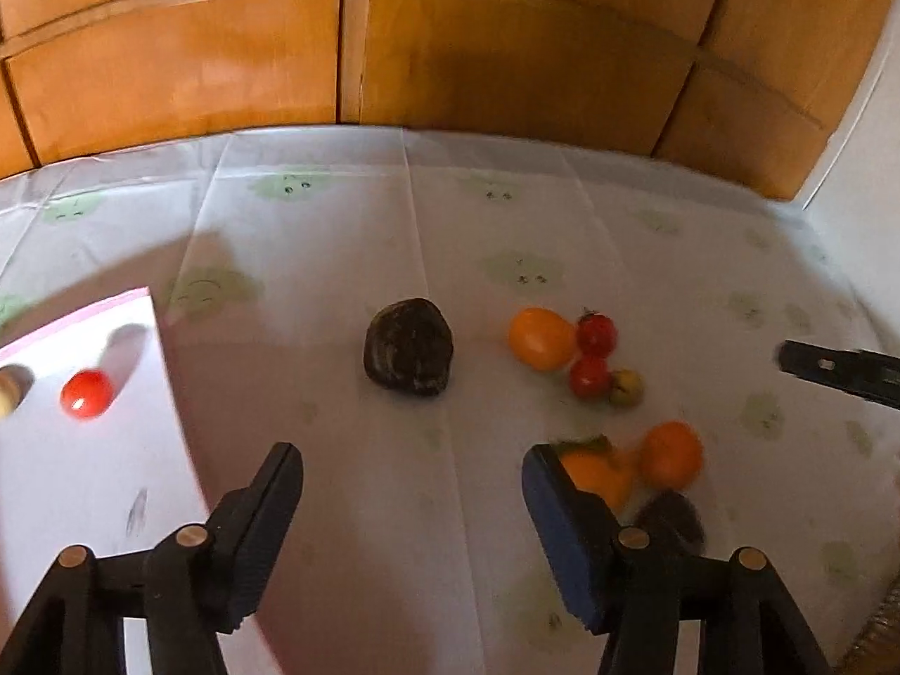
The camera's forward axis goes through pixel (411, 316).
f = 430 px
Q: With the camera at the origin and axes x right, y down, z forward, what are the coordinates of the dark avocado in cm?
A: -0.1, 0.6, 21.6
